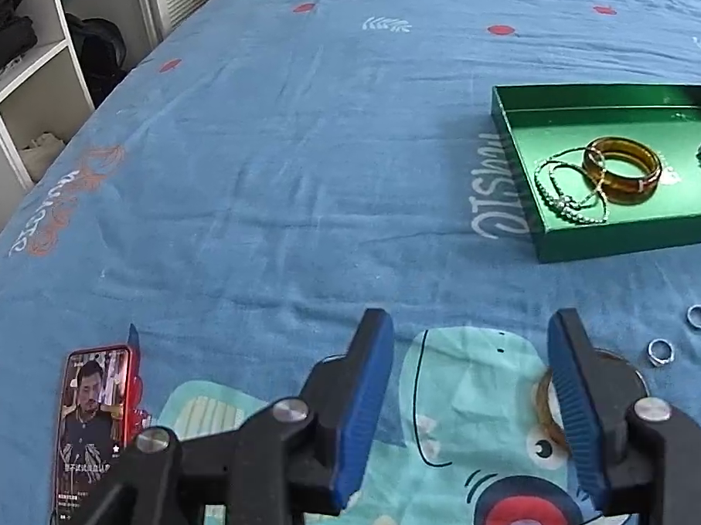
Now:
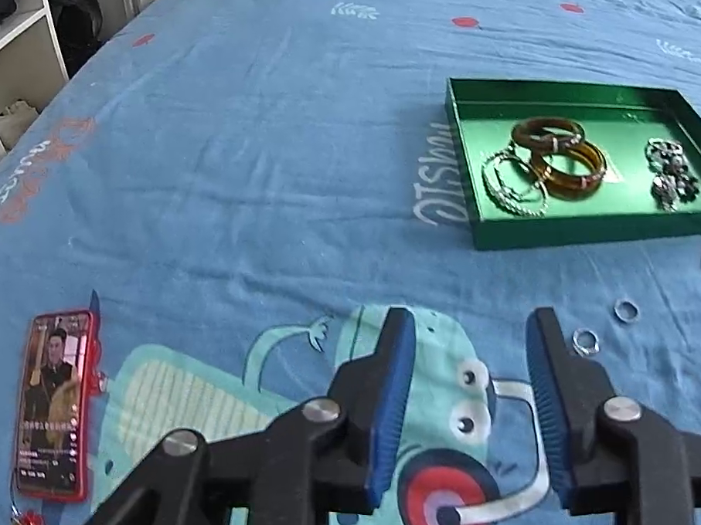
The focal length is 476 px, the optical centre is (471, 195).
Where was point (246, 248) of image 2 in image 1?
[295, 273]
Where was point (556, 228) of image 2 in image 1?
[619, 234]
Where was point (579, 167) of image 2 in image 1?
[634, 170]
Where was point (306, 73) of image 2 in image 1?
[343, 90]
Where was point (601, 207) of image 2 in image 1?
[662, 210]
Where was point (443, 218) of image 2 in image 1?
[502, 231]
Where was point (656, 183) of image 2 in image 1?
out of view
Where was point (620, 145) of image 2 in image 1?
[673, 145]
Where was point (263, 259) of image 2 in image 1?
[315, 285]
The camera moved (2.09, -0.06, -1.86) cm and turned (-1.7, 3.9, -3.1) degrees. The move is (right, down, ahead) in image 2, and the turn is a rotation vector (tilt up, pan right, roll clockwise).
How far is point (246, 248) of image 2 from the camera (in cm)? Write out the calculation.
Match in image 1: (295, 273)
Lens distortion: too large to triangulate
Depth by eye ~ 35.5 cm
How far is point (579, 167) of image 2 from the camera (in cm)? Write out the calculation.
Match in image 1: (634, 170)
Lens distortion: too large to triangulate
Depth by eye ~ 46.5 cm
